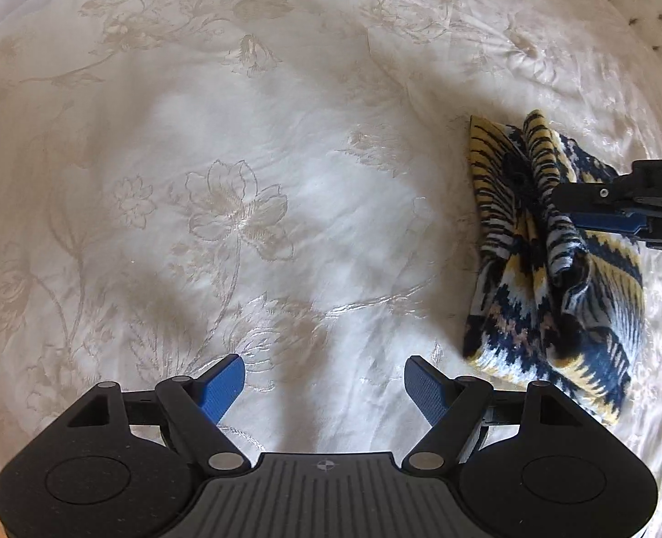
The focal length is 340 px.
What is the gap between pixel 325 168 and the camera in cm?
22.1

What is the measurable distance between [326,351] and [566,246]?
0.564 ft

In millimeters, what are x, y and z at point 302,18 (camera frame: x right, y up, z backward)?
(-26, 238, -256)

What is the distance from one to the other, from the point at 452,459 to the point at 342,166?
0.199 metres

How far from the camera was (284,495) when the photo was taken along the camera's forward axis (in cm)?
5.0

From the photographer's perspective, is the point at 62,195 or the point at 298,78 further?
the point at 298,78

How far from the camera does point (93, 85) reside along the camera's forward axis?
18.3 centimetres

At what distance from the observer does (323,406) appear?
179 mm

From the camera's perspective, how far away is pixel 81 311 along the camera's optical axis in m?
0.146

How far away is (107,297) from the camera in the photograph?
6.03 inches

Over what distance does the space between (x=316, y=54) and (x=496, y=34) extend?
1.011 ft

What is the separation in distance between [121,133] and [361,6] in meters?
0.286

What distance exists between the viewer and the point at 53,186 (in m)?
0.154

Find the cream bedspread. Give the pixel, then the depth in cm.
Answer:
(237,185), 20.2 cm

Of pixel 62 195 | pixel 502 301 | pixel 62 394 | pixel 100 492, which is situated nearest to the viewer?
pixel 100 492

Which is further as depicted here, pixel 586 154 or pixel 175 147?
pixel 586 154

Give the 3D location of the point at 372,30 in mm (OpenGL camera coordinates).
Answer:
(42, 243, -280)

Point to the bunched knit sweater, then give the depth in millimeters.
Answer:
(552, 271), 196 millimeters

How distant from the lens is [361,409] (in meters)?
0.184
